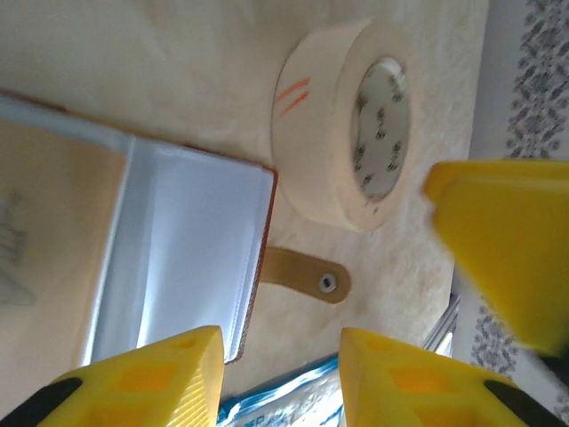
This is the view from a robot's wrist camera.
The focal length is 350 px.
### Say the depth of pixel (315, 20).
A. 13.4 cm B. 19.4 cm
B

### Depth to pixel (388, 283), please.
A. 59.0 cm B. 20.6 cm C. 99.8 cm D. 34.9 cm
D

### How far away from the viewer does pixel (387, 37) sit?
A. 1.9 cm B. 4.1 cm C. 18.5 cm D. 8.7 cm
C

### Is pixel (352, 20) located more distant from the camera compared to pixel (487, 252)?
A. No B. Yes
B

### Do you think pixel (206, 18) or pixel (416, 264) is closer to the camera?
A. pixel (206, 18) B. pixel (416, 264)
A

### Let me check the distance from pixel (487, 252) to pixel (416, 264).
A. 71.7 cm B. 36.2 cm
B

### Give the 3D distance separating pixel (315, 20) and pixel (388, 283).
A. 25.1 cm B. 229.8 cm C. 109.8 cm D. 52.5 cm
A

